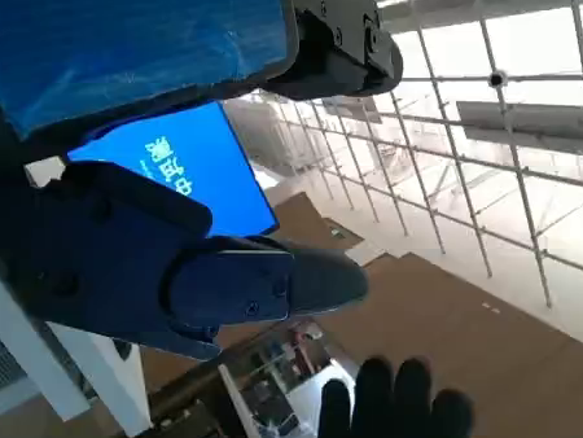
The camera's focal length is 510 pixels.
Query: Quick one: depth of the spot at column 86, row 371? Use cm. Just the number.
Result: 100.9
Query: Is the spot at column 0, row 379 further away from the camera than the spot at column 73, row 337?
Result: Yes.
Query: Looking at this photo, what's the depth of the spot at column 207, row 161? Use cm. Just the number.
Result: 124.4
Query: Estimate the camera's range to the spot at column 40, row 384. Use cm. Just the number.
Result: 100.5
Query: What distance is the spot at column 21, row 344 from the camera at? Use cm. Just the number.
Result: 97.4
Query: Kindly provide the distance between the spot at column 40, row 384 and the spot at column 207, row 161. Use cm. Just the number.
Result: 59.8
